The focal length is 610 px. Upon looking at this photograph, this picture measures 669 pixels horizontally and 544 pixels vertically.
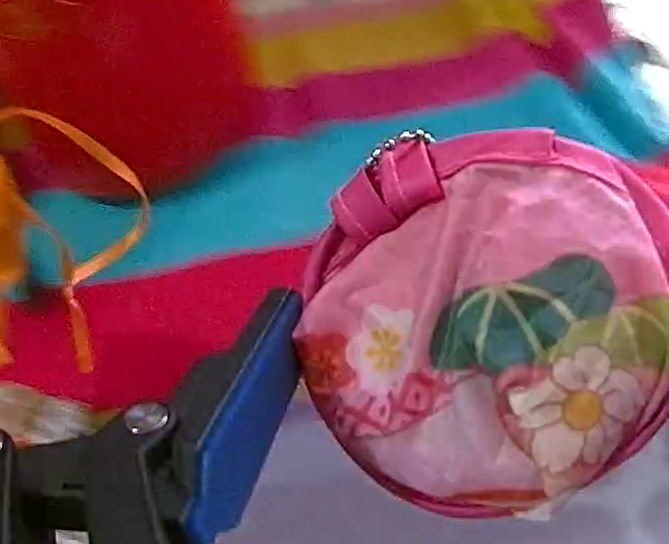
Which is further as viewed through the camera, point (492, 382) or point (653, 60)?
point (653, 60)

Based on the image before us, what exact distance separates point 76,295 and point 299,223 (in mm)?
115

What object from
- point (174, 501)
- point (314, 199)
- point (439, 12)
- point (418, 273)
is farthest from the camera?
point (439, 12)

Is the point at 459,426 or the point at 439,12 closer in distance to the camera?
the point at 459,426

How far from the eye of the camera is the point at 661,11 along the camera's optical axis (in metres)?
0.791

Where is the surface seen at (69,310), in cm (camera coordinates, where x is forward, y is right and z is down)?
(27.4, -12.7, 2.3)

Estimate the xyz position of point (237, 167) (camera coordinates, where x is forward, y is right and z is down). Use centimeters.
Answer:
(30.5, -5.0, -5.1)

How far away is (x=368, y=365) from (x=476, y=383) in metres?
0.018

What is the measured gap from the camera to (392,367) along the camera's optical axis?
10.0 cm

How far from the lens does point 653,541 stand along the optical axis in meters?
0.204

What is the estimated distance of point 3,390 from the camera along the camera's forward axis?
22.0 centimetres

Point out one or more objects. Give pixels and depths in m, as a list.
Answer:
- round pink pouch (497, 330): 0.092 m

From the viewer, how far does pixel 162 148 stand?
0.925 feet

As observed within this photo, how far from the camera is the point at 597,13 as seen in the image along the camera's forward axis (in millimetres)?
293

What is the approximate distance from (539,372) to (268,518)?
0.176 m

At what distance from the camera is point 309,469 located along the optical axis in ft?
0.783

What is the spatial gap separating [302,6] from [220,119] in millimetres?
130

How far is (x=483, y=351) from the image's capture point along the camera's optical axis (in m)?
0.092
